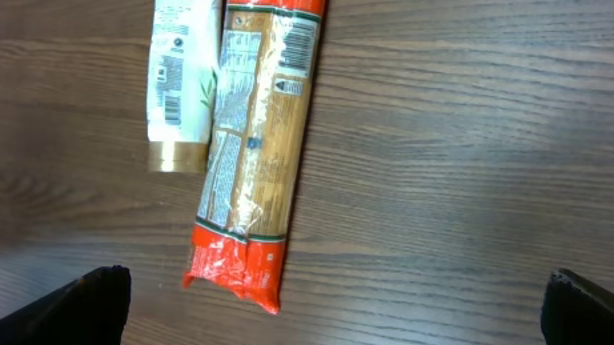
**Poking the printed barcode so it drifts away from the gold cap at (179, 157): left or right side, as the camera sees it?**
left

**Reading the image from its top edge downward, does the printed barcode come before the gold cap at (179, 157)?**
yes

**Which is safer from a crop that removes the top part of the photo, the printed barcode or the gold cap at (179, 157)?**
the gold cap

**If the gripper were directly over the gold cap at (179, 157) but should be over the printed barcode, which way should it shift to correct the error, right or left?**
right

